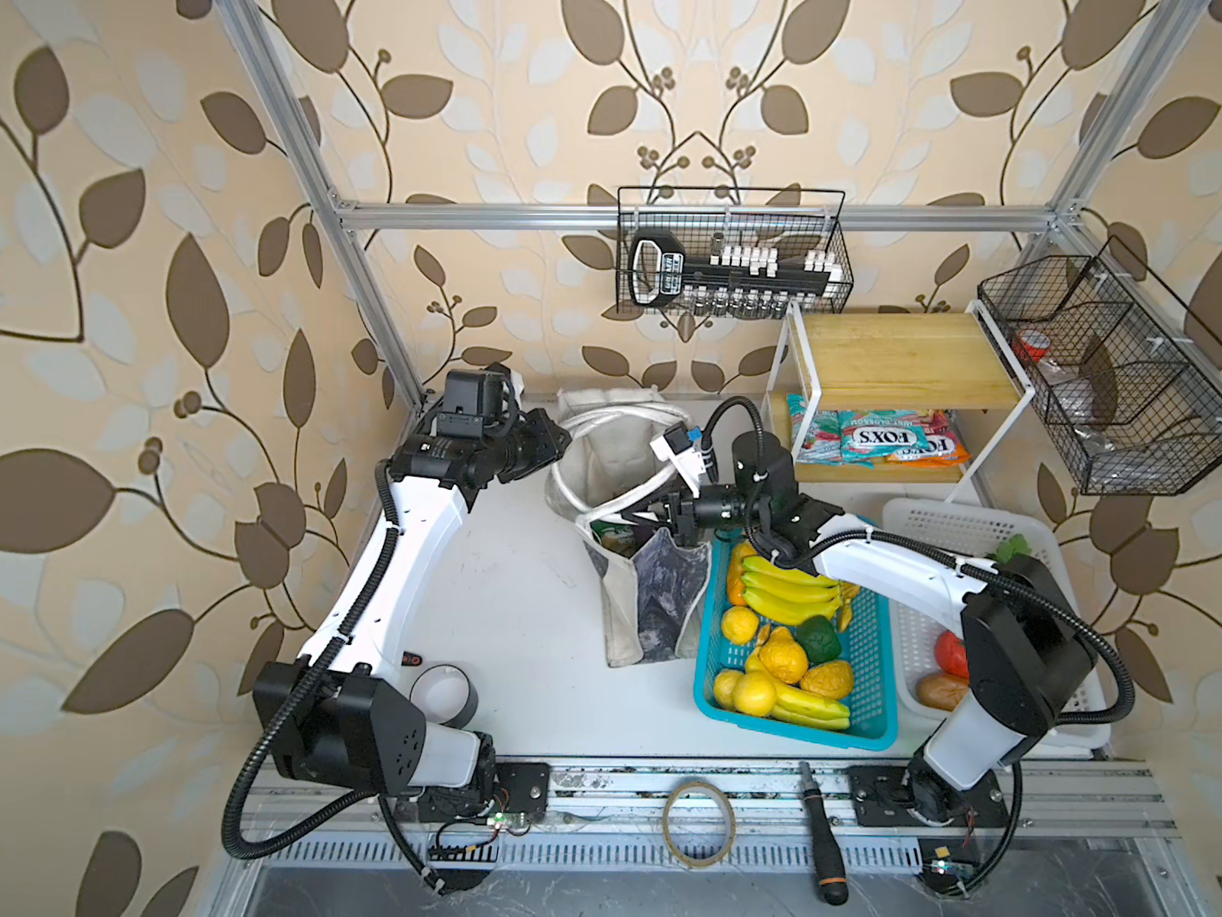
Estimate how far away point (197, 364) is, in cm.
68.3
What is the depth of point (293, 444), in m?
0.869
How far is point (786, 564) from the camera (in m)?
0.645
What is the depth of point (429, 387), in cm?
125.5
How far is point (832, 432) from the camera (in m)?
0.909
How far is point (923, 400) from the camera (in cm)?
76.3
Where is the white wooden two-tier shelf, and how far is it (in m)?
(890, 361), 0.811 m
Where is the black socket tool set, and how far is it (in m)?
(722, 279), 0.867 m
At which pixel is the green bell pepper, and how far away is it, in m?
(818, 634), 0.833 m
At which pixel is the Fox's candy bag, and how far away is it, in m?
(866, 438), 0.885 m
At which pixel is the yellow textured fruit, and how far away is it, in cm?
(779, 650), 82.1 cm
